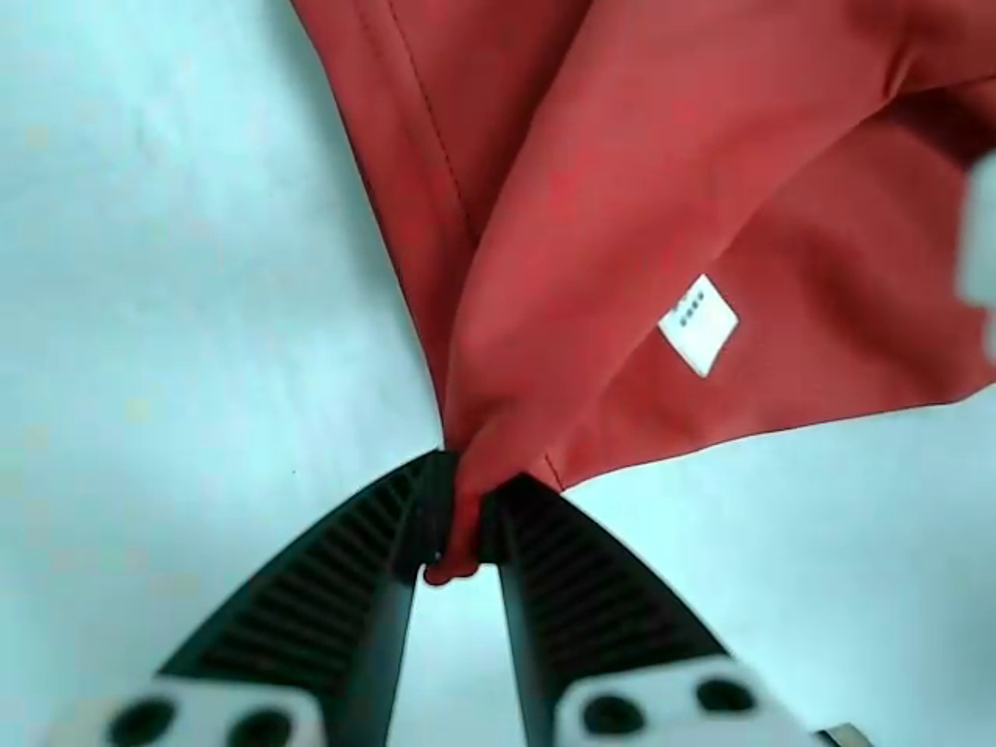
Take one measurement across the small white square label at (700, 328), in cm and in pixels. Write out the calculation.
Actual size: about 1.5 cm
Edge pixels: (679, 353), (724, 302)
Size in pixels = sqrt((724 - 679)^2 + (353 - 302)^2) = 68 px
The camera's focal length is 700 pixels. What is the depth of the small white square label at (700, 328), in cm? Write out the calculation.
Depth = focal length * actual size / size in pixels = 700 * 1.5 / 68 = 15.4 cm
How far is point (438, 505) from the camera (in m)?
0.126
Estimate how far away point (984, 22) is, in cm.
13.8
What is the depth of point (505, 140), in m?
0.151
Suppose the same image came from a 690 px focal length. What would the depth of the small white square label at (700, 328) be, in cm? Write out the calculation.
Depth = focal length * actual size / size in pixels = 690 * 1.5 / 68 = 15.2 cm
